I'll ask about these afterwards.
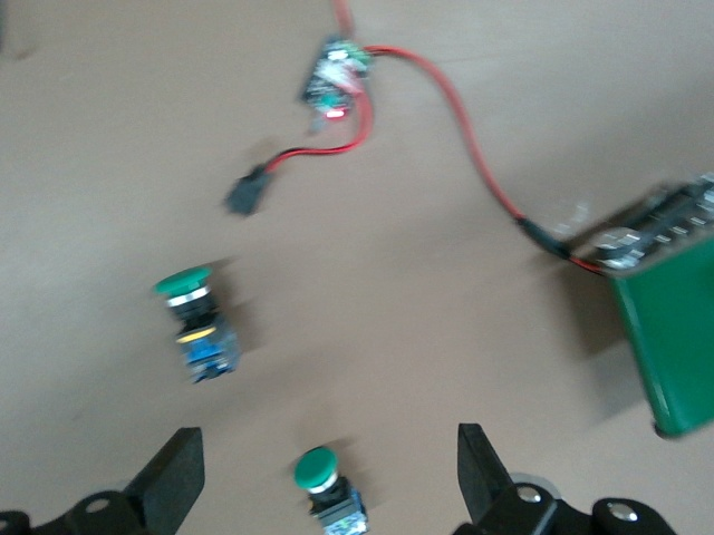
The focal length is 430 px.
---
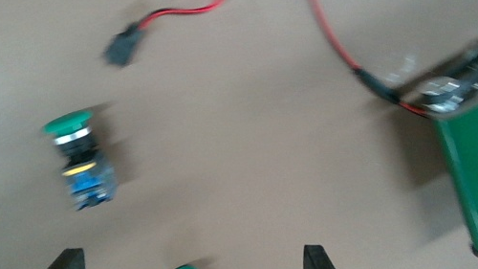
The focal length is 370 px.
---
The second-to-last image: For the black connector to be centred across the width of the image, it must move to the right.
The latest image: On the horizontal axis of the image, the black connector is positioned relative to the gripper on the left.
